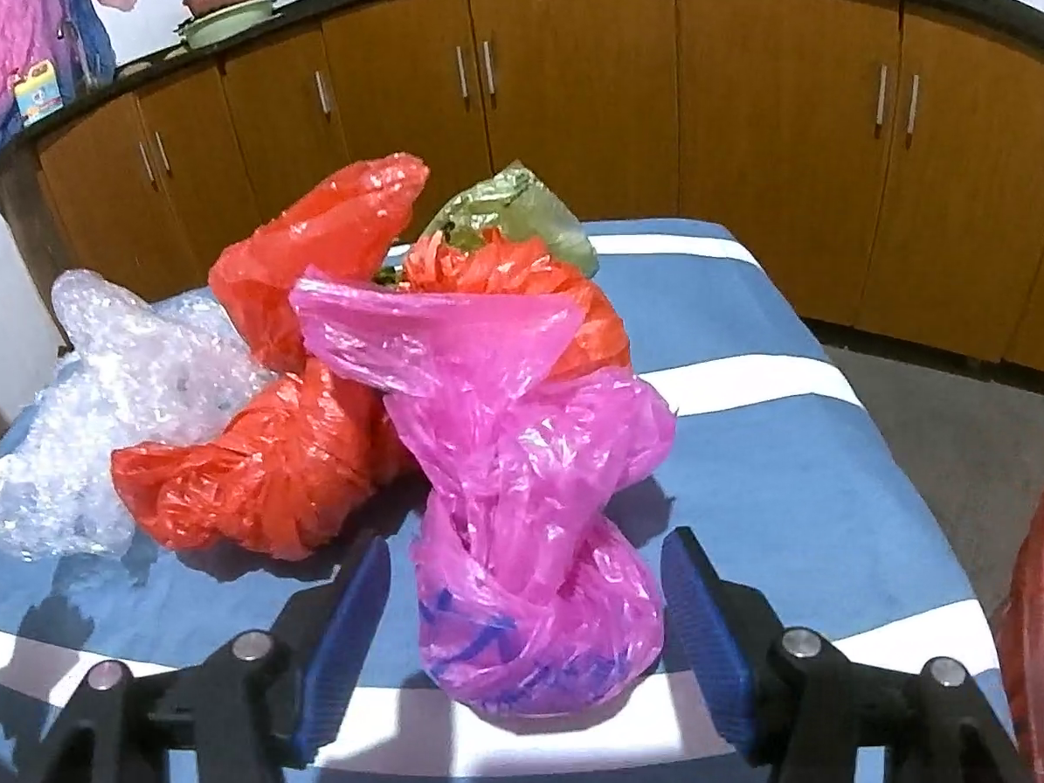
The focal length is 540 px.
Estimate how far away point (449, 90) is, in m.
0.92
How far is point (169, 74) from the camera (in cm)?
90.5
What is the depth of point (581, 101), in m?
0.86
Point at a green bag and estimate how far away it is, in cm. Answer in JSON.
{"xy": [514, 214], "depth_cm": 24.8}
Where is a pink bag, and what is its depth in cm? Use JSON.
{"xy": [531, 537], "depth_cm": 11.9}
